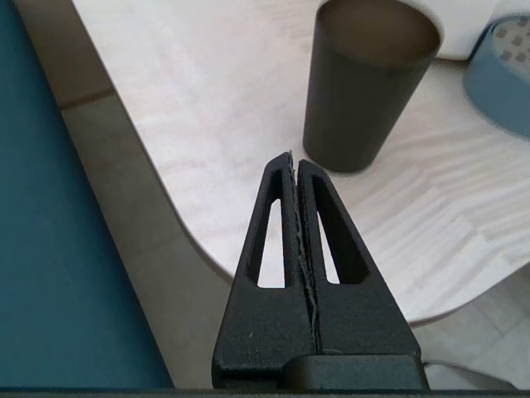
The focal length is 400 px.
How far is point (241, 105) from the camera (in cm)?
36.9
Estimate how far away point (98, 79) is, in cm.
143.3
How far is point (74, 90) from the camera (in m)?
1.43
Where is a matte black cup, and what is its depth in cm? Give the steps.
Position in the image: (377, 38)
Edge pixels: (312, 54), (404, 107)
Size in pixels = √((404 - 312)² + (107 - 54)²) = 106 px
Real size ≈ 7.0 cm
Depth = focal length · real size / size in pixels = 400 · 7.0 / 106 = 26.4 cm
